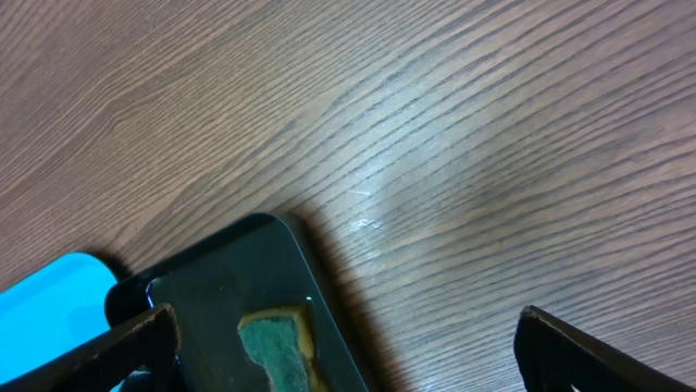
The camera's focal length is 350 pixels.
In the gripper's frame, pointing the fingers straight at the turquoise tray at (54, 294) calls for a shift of 11.7 in to the left and 6.7 in down.
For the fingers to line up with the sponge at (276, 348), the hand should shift 2.1 in to the left.
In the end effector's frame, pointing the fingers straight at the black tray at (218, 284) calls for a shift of 4.3 in to the left and 4.9 in down.
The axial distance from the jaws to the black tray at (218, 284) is 6.6 in.
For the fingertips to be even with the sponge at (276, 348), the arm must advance 4.8 in.
